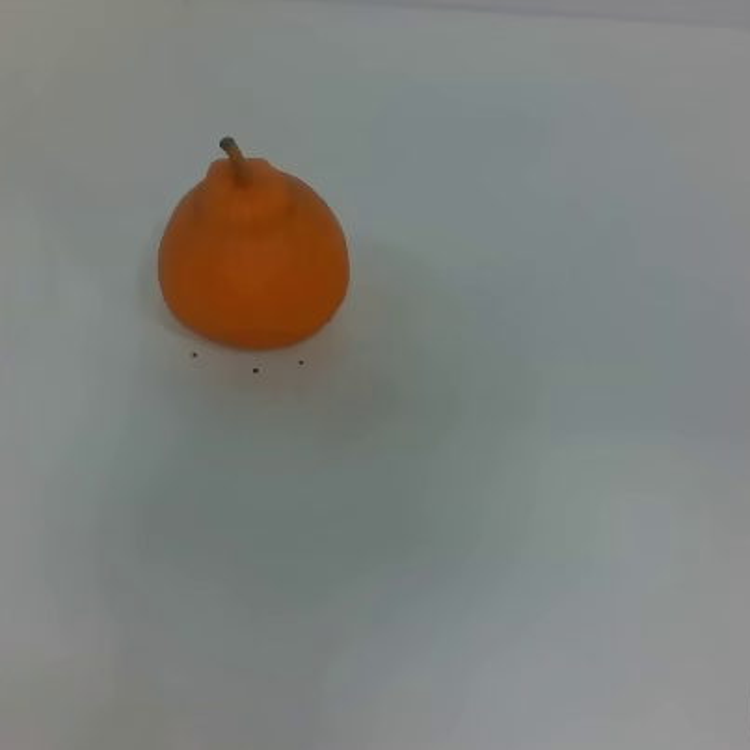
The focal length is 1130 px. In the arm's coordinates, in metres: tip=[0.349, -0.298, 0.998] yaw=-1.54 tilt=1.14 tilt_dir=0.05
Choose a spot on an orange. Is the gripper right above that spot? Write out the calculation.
Orange: at (254, 255)
Where the gripper would land: below the picture
Gap right in the picture ~ -0.025 m
Gap up in the picture ~ 0.282 m
Picture right, in the arm's axes = (cos(yaw), sin(yaw)) = (cos(-1.54), sin(-1.54)) = (0.031, -1.000)
Picture up, in the arm's axes = (-sin(yaw), cos(yaw)) = (1.000, 0.031)
Move = gap right * picture right + gap up * picture up = -0.025 * (0.031, -1.000) + 0.282 * (1.000, 0.031) = (0.281, 0.034) m
New position = tip + move = (0.349, -0.298) + (0.281, 0.034) = (0.630, -0.264) m
Length of the move = sqrt(0.281**2 + 0.034**2) = 0.283 m
Lined up (within 0.02 m)? 0.283 >= 0.02, so no
